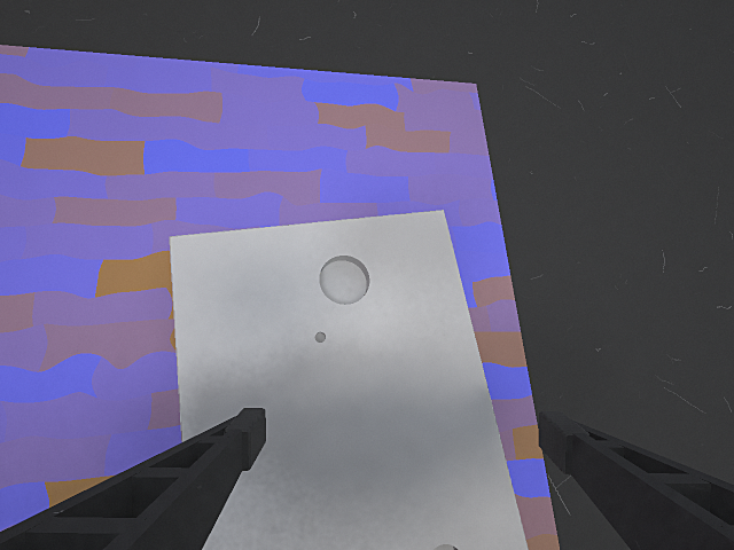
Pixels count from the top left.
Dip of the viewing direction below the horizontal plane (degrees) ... 71 deg
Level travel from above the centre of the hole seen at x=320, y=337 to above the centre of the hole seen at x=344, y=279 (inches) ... 1.0in
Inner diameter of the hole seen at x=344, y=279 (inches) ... 0.8in
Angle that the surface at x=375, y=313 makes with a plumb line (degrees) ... 90 deg
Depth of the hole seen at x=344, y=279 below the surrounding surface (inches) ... 0.3in
